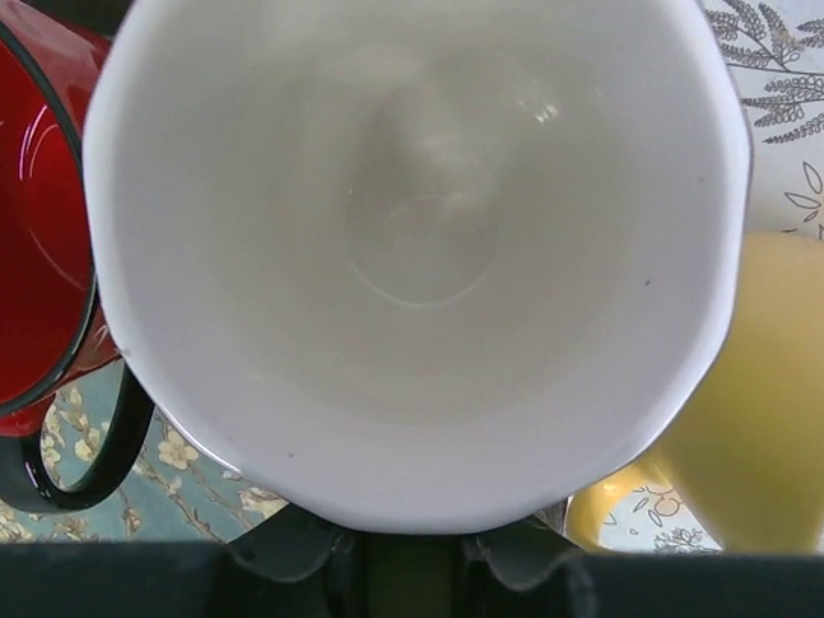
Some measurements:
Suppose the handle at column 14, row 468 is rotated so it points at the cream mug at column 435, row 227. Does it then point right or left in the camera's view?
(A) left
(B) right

B

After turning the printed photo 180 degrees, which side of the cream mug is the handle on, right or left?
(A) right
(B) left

A

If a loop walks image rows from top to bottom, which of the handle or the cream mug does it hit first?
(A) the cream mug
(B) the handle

A

